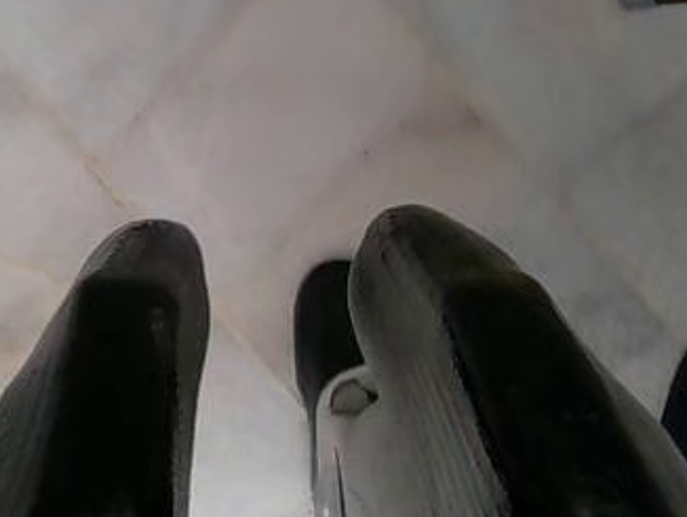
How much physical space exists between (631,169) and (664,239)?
6.0 cm

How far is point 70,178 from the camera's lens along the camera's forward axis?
668mm

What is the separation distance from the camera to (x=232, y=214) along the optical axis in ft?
2.231

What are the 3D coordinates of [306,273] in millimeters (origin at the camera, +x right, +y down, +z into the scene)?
(-31, 11, 687)

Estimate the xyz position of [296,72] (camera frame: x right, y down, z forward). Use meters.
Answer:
(-0.038, -0.149, 0.681)

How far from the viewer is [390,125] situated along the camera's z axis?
690 millimetres

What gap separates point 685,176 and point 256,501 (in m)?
0.425

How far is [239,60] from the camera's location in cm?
67.7

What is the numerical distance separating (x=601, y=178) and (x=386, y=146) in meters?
0.170

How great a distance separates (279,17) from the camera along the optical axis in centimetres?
67.8

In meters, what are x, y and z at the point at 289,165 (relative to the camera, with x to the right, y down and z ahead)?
(-0.044, -0.074, 0.683)

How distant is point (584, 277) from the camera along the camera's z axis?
71.0 centimetres

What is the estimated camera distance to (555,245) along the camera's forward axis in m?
0.706

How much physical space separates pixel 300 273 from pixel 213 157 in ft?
0.376

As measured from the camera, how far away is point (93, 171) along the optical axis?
26.36 inches

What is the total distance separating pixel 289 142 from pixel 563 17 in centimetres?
23.9

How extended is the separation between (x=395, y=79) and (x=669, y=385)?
31.9cm

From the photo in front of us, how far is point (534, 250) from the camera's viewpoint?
0.705 m
